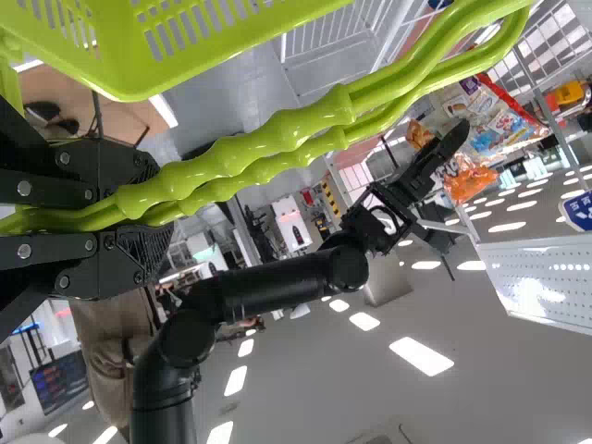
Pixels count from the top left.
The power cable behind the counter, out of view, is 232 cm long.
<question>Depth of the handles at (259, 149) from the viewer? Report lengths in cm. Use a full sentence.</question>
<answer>The camera sees the handles at (259, 149) at a depth of 12.5 cm.</answer>
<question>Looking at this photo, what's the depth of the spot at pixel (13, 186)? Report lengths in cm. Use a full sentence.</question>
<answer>The camera depth at the spot at pixel (13, 186) is 11.7 cm.</answer>
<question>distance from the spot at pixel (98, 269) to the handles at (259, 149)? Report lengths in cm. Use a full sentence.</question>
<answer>Measured in 3D, the distance from the spot at pixel (98, 269) to the handles at (259, 149) is 8.7 cm.</answer>
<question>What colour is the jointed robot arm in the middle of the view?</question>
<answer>The jointed robot arm is black.</answer>
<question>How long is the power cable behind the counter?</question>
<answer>The power cable behind the counter is 232 cm long.</answer>
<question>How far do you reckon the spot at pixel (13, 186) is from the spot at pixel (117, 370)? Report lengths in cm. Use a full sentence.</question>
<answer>The segment joining the spot at pixel (13, 186) and the spot at pixel (117, 370) has a length of 191.0 cm.</answer>
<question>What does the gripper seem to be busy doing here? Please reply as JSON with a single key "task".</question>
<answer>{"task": "holding a plastic basket by its handles"}</answer>
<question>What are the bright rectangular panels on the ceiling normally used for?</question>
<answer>They are normally used to light up the room.</answer>
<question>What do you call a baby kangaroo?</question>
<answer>A joey</answer>
